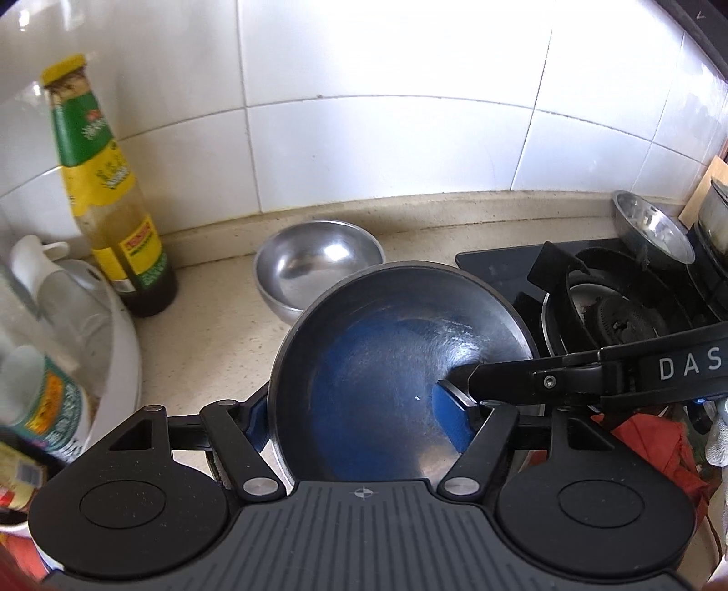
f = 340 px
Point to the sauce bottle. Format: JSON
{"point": [109, 195]}
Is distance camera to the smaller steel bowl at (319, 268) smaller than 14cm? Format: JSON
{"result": false}
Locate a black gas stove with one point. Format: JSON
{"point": [614, 300]}
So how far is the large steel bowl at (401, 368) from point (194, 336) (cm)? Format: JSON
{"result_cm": 23.3}
